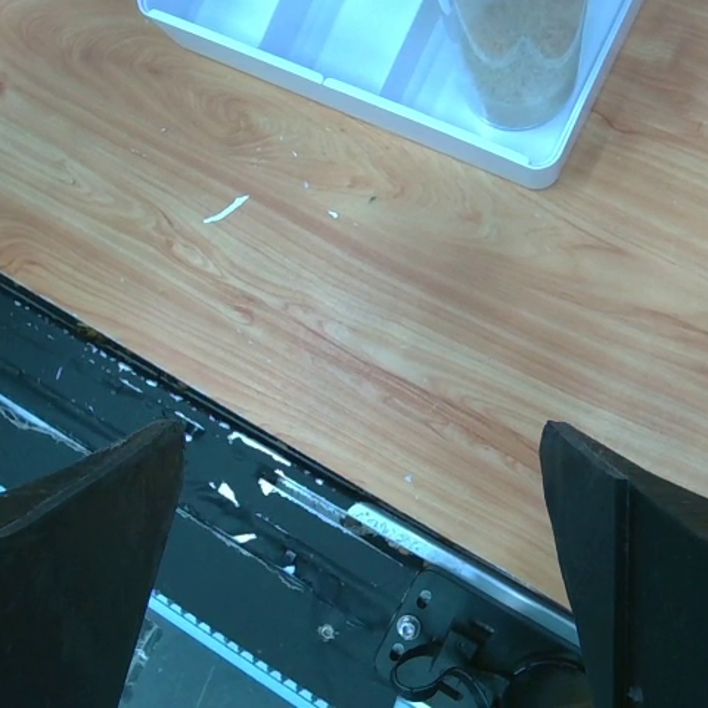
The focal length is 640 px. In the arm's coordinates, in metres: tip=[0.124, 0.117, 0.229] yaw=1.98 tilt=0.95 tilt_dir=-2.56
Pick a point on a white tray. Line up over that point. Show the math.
White tray: at (362, 55)
Spot straight below the gripper: (464, 407)
Offset right in the image ≈ -0.058 m
Offset up in the image ≈ 0.210 m
Image right, in the arm's axes = (cos(yaw), sin(yaw)) = (cos(1.98), sin(1.98)) = (-0.398, 0.917)
Image up, in the arm's axes = (-sin(yaw), cos(yaw)) = (-0.917, -0.398)
Move = offset right · image right + offset up · image up = -0.058 · (-0.398, 0.917) + 0.210 · (-0.917, -0.398) = (-0.169, -0.137) m
New position = tip + move = (0.124, 0.117) + (-0.169, -0.137) = (-0.045, -0.020) m
Distance to move = √((-0.169)² + (-0.137)²) = 0.218 m
Lined up already (within 0.02 m)? 0.218 ≥ 0.02, so no
